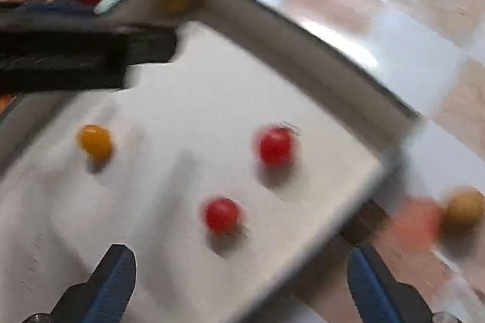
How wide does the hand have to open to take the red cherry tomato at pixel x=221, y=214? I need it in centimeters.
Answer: about 1.8 cm
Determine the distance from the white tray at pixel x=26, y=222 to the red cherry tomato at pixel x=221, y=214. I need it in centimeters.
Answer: about 14.6 cm
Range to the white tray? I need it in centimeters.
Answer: about 21.7 cm
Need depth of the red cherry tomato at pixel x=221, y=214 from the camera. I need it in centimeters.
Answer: about 17.7 cm
